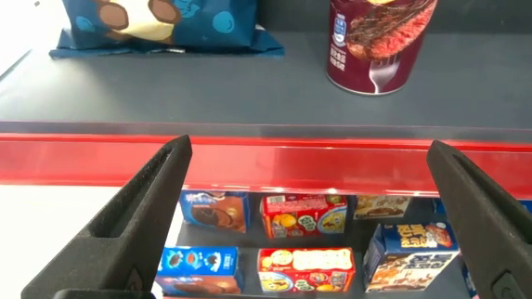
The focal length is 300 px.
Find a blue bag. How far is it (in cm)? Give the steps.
Location: (121, 23)
Edge pixels: (71, 26), (255, 26)
Span in the image = 255 − 71 = 184 px
True span ≈ 15.3 cm
Depth = focal length × true span / span in the image = 300 × 15.3 / 184 = 24.9 cm
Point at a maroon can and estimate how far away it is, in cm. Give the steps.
Location: (379, 22)
Edge pixels: (331, 41), (421, 46)
Span in the image = √((421 − 331)² + (46 − 41)²) = 90 px
True span ≈ 6.2 cm
Depth = focal length × true span / span in the image = 300 × 6.2 / 90 = 20.7 cm
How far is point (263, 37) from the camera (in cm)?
27.4
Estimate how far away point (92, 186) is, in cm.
23.0
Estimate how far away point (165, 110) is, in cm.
22.7
